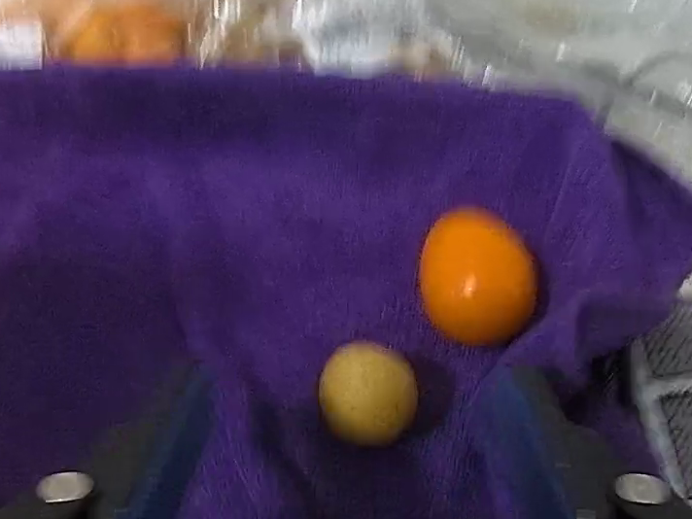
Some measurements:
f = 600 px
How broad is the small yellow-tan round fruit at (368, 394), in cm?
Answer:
Probably around 2.5 centimetres.
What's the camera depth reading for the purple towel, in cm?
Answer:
Its depth is about 19.7 centimetres.
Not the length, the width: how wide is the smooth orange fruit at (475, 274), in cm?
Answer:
Around 3.3 centimetres across.
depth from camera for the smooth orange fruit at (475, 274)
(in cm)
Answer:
Roughly 15.3 centimetres from the viewpoint.
